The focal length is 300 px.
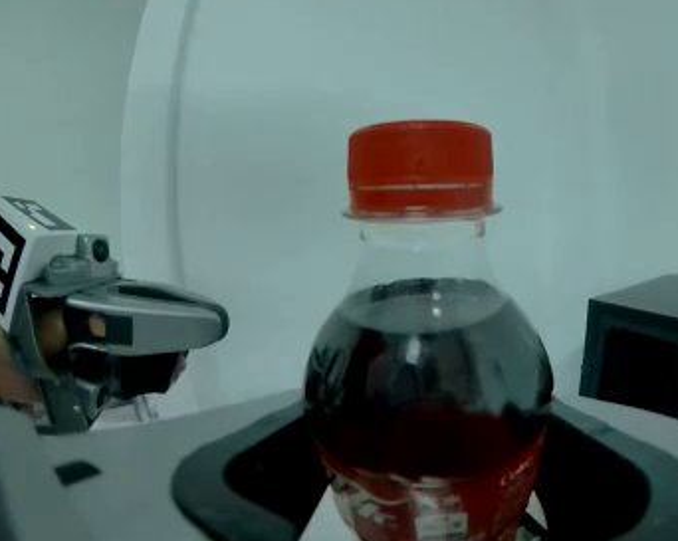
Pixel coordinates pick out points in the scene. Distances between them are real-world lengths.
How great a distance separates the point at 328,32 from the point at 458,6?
367mm

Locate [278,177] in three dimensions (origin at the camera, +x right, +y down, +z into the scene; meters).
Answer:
(-0.122, -0.178, 0.587)

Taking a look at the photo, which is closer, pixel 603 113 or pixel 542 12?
pixel 603 113

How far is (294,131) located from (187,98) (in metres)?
0.225

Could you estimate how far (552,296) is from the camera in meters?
0.708

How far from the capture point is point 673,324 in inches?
8.32

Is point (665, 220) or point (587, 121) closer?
point (665, 220)

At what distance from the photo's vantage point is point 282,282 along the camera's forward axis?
0.610 meters

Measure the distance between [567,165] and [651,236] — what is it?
306mm

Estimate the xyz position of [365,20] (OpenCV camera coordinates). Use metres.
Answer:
(0.022, -0.558, 0.561)

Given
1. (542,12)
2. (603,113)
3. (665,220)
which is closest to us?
(665,220)

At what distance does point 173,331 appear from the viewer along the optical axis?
19.9cm

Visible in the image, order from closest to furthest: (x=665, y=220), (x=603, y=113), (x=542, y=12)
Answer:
(x=665, y=220) → (x=603, y=113) → (x=542, y=12)

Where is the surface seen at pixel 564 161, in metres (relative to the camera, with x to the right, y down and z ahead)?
(0.600, -0.308, 0.632)

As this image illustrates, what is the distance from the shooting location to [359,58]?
22.55 inches

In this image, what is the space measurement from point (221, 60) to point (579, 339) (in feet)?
3.604

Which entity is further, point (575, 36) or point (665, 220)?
point (575, 36)

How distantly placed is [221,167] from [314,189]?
7.21 inches

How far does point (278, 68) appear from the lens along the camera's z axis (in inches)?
22.01

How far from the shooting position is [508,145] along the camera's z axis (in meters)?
0.637

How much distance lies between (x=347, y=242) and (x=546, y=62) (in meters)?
0.797

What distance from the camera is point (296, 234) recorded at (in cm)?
60.3

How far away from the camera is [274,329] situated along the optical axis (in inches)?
24.30
